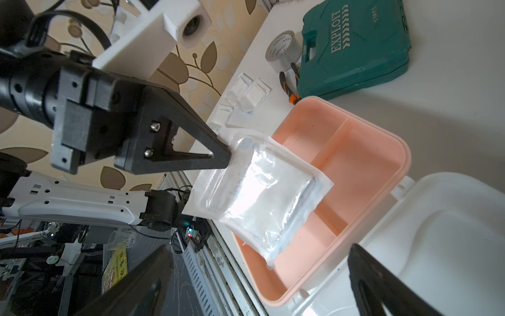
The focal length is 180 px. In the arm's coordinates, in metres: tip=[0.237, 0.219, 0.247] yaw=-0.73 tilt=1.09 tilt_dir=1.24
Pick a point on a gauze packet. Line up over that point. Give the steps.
Gauze packet: pixel (267, 196)
Where the gripper would land: (327, 257)
Gap right in the image ≈ -0.024 m
Gap up in the image ≈ 0.045 m
Image right, in the arm's axes = (cos(yaw), sin(yaw)) = (cos(-0.73), sin(-0.73)) = (0.745, -0.667)
Image up, in the arm's axes = (-sin(yaw), cos(yaw)) = (0.667, 0.745)
Move = gap right * image right + gap up * image up = -0.024 * (0.745, -0.667) + 0.045 * (0.667, 0.745) = (0.012, 0.050) m
New position = tip + move = (0.237, 0.219) + (0.012, 0.050) = (0.249, 0.269) m
Length of the move = sqrt(0.012^2 + 0.050^2) = 0.051 m
Lined up to begin with (within 0.02 m)? 0.051 >= 0.02, so no
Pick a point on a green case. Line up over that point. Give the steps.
Green case: pixel (352, 46)
Where the gripper would land: (327, 257)
Gap right in the image ≈ 0.086 m
Gap up in the image ≈ 0.322 m
Image right, in the arm's axes = (cos(yaw), sin(yaw)) = (cos(-0.73), sin(-0.73)) = (0.745, -0.667)
Image up, in the arm's axes = (-sin(yaw), cos(yaw)) = (0.667, 0.745)
Move = gap right * image right + gap up * image up = 0.086 * (0.745, -0.667) + 0.322 * (0.667, 0.745) = (0.279, 0.183) m
New position = tip + move = (0.237, 0.219) + (0.279, 0.183) = (0.516, 0.402) m
Length of the move = sqrt(0.279^2 + 0.183^2) = 0.334 m
Lined up to begin with (within 0.02 m)? 0.334 >= 0.02, so no
